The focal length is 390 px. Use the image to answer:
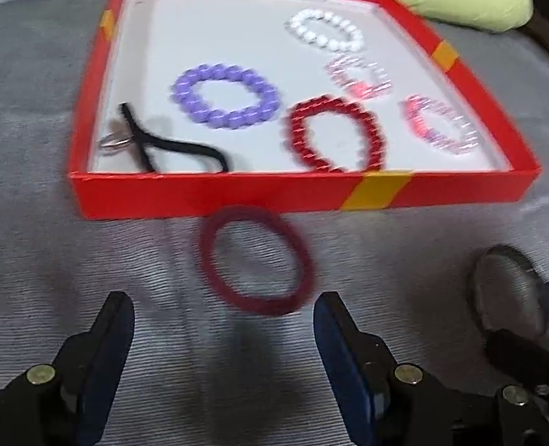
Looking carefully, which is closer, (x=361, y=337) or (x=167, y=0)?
(x=361, y=337)

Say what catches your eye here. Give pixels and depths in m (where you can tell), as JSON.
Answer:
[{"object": "dark metal bangle", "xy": [506, 292]}, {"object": "red tray", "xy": [377, 193], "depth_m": 0.179}, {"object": "dark red bangle", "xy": [255, 261]}, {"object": "black hair tie", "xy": [171, 147]}]

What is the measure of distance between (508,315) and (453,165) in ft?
0.32

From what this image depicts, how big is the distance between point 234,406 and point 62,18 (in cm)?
31.8

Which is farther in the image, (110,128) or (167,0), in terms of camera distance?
(167,0)

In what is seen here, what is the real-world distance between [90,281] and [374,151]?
159 mm

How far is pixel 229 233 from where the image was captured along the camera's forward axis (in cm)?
16.6

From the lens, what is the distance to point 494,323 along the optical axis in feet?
0.55

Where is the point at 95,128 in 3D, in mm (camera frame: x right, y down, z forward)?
(-91, -48, 178)

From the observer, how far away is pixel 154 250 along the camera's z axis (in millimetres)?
156

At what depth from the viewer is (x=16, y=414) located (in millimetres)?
58

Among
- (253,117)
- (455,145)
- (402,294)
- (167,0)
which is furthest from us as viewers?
(167,0)

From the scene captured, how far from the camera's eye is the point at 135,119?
175 mm

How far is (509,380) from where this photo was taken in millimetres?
152

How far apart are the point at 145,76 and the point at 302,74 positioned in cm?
10.4

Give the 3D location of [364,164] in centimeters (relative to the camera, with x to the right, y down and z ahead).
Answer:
(5.0, -3.1, 20.6)

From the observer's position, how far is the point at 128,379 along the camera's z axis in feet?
0.41

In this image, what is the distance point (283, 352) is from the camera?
14.2 cm
